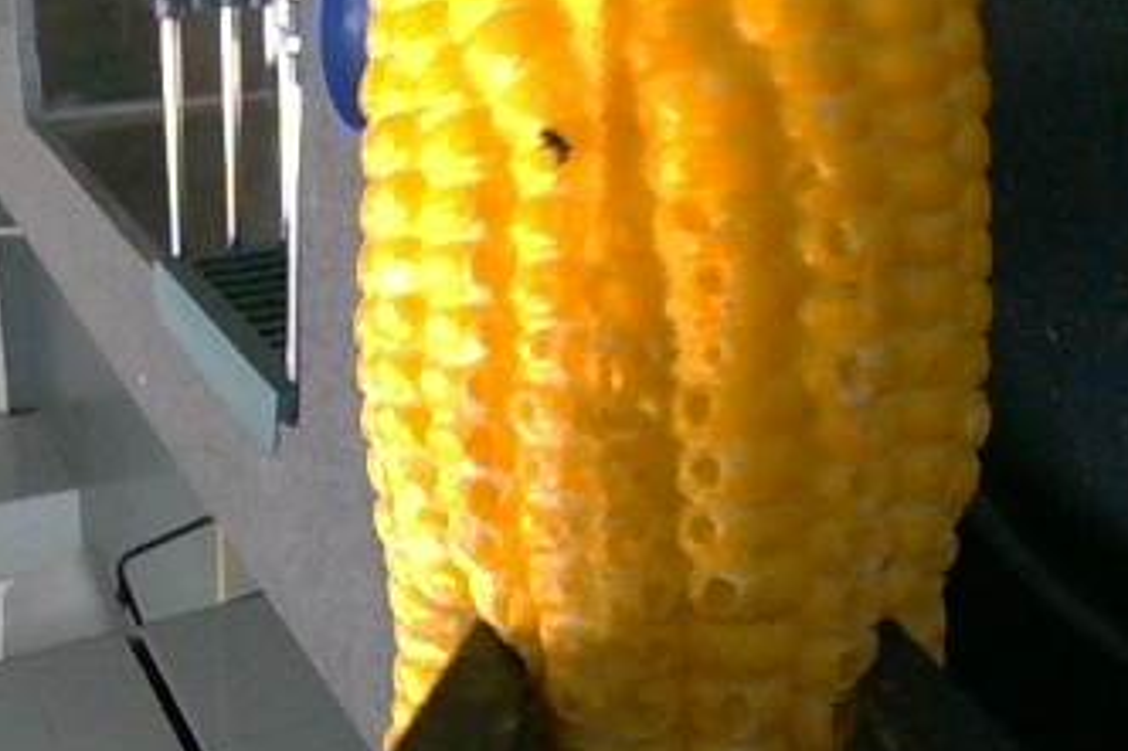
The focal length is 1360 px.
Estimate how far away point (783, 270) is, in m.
0.08
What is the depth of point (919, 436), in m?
0.09
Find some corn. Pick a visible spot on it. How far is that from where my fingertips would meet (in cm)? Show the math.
Where the fingertips would meet: pixel (637, 619), depth ≈ 10.0 cm
Corn: pixel (677, 307), depth ≈ 8.3 cm
Ahead = object depth − fingertip depth = 8.3 − 10.0 = -1.7 cm
Right of the fingertips ≈ 0.1 cm
Down from the fingertips ≈ -2.3 cm
Straight-line distance = √(ahead² + right² + down²) = √((-1.7)² + 0.1² + (-2.3)²) = 2.9 cm
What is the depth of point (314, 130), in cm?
53.0
